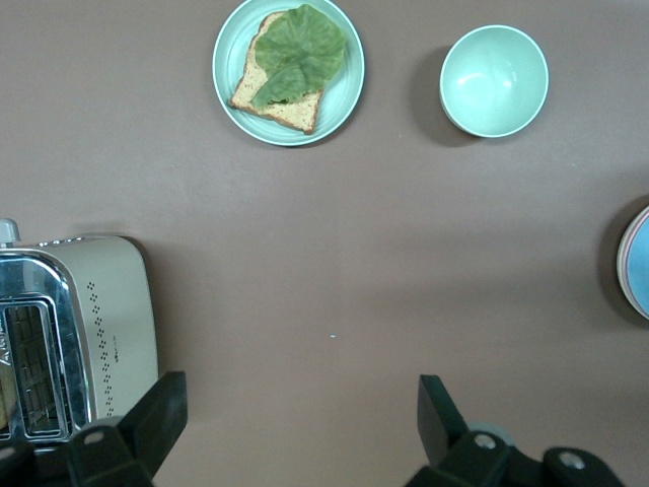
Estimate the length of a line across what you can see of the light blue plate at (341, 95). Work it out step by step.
Actual size ≈ 19.9 cm
Edge pixels: (213, 73), (363, 73)
Apparent size = 363 − 213 = 150 px
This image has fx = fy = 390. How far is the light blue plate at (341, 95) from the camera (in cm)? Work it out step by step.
Distance from the camera = focal length × actual size / apparent size = 390 × 19.9 / 150 = 51.7 cm
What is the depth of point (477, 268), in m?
0.566
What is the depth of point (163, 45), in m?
0.531
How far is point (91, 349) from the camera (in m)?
0.414
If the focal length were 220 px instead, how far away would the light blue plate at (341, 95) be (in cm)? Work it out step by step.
Distance from the camera = focal length × actual size / apparent size = 220 × 19.9 / 150 = 29.2 cm
